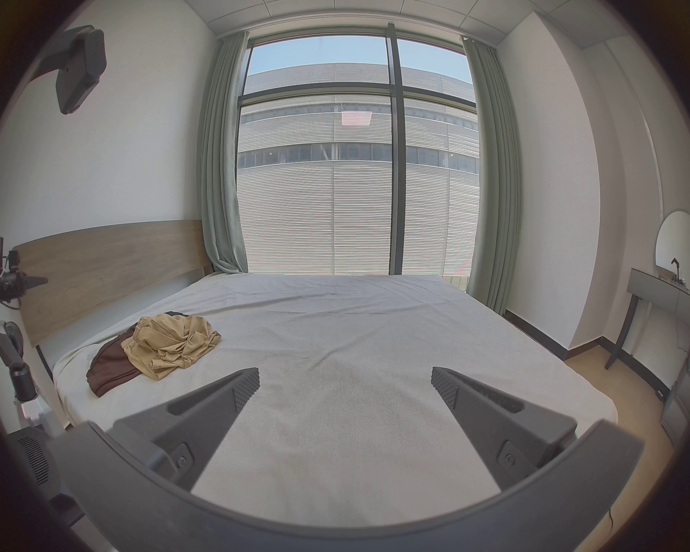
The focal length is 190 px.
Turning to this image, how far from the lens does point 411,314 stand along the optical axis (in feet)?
2.596

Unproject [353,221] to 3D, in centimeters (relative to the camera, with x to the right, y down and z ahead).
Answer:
(7.0, -46.1, 153.2)

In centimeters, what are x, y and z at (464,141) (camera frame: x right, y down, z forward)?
(107.8, -120.4, 125.6)

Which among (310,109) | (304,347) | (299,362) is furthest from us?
(310,109)

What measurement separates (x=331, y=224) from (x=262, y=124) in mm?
1121

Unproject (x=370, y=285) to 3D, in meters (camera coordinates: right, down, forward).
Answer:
(0.163, 0.062, 1.195)

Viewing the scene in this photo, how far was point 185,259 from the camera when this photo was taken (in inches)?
44.30

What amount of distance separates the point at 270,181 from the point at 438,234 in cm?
149.9

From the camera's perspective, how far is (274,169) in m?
1.384

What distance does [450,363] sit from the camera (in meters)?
0.469

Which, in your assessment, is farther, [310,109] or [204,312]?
[310,109]

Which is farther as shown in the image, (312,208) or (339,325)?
(312,208)

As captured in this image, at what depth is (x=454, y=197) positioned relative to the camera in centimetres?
138.3

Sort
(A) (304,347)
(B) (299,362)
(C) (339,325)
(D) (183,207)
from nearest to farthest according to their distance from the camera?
1. (B) (299,362)
2. (A) (304,347)
3. (C) (339,325)
4. (D) (183,207)

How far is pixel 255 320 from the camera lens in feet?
2.376

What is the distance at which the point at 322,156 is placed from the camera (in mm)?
1383

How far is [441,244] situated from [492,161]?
0.873 meters

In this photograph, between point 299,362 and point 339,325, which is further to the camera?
point 339,325

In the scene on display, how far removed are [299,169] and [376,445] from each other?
1.708 metres

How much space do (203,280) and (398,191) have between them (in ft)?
5.464

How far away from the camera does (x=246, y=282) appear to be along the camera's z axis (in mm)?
1239

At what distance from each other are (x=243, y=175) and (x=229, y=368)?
5.144 feet

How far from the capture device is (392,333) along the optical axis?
65.4 centimetres
